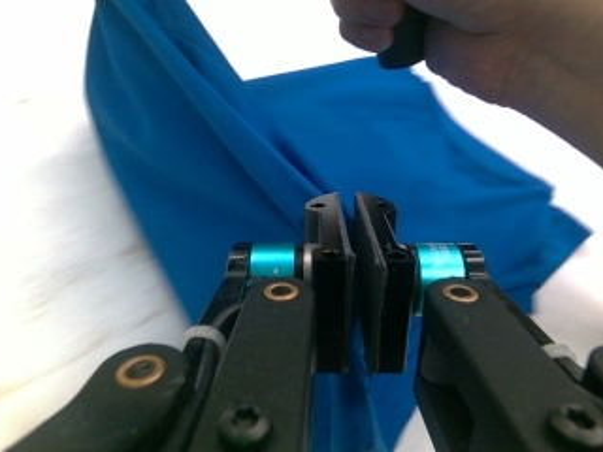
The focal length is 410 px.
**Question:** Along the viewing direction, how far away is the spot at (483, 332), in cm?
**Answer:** about 6.4 centimetres

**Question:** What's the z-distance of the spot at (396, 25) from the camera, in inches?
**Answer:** about 6.7 inches

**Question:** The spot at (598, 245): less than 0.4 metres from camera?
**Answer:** yes

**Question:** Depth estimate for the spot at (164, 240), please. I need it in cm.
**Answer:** about 18.3 centimetres

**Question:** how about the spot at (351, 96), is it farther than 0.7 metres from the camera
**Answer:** no

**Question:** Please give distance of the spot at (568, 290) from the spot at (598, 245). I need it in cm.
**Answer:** about 6.2 centimetres

